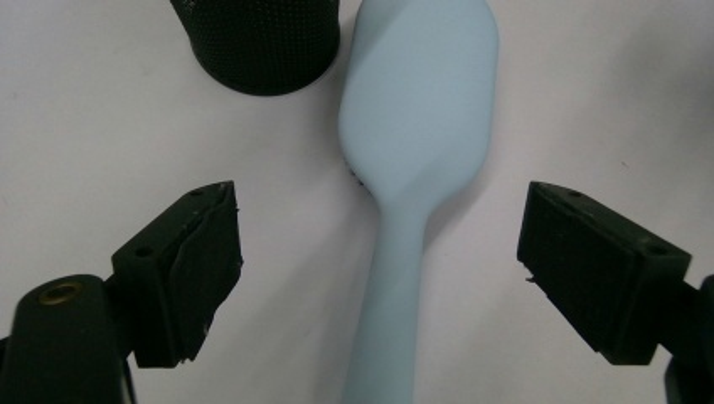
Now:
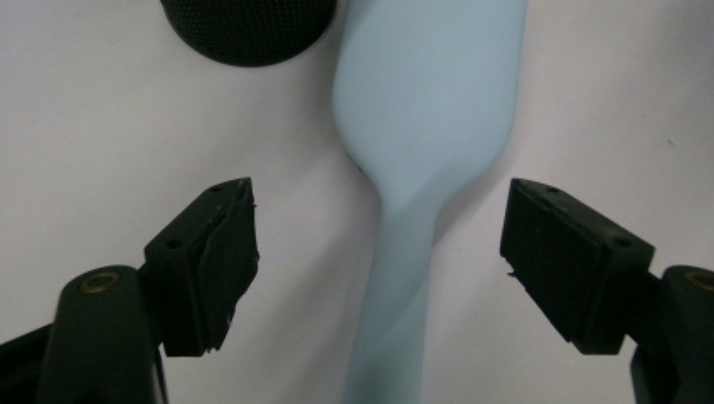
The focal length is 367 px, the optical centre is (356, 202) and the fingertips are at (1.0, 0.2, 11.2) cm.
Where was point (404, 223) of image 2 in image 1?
[397, 224]
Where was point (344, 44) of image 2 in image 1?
[350, 71]
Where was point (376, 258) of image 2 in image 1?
[373, 256]
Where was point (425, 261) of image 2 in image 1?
[416, 262]
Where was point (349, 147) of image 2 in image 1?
[352, 163]
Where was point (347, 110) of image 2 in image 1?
[349, 125]
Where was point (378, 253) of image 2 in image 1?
[375, 251]
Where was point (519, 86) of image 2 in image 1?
[495, 114]
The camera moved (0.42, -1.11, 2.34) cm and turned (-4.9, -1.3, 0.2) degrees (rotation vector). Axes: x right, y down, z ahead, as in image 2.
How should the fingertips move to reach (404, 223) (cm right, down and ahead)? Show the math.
Match in image 1: (397, 224)
Lens distortion: small
Without the rotation = (397, 224) rotated by (4.9, 1.3, -0.2) degrees = (405, 192)
Parallax in y = 192 - 223 = -31 px
Pixels from centre = 192 - 202 = -10 px
Depth = (focal length * move down - pixels from centre * move ahead) / parallax = (367 * (-1.11) - (-10) * 2.34) / (-31) = (-407.37 - (-23.4)) / (-31) = -383.97 / (-31) = 12.4 cm
Right of the camera = (x - centre x) * depth / focal length = (404 - 356) * 12.4 / 367 = 1.6 cm
Down from the camera = (y - centre y) * depth / focal length = (223 - 202) * 12.4 / 367 = 0.7 cm
From the fingertips = (right, down, depth) - fingertips = (1.6, 0.7, 12.4) - (1.0, 0.2, 11.2) = (0.6, 0.5, 1.2) cm
Would closing now pinch that exact spot? maybe
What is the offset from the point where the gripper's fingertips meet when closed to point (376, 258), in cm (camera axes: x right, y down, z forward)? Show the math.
Match in image 1: (373, 256)
Lens distortion: small
Without the rotation = (373, 256) rotated by (4.9, 1.3, -0.2) degrees = (381, 224)
Parallax in y = 224 - 258 = -34 px
Pixels from centre = 224 - 202 = 22 px
Depth = (focal length * move down - pixels from centre * move ahead) / parallax = (367 * (-1.11) - 22 * 2.34) / (-34) = (-407.37 - 51.48) / (-34) = -458.85 / (-34) = 13.5 cm
Right of the camera = (x - centre x) * depth / focal length = (376 - 356) * 13.5 / 367 = 0.7 cm
Down from the camera = (y - centre y) * depth / focal length = (258 - 202) * 13.5 / 367 = 2.1 cm
From the fingertips = (right, down, depth) - fingertips = (0.7, 2.1, 13.5) - (1.0, 0.2, 11.2) = (-0.3, 1.9, 2.3) cm
Would closing now pinch that exact spot? no
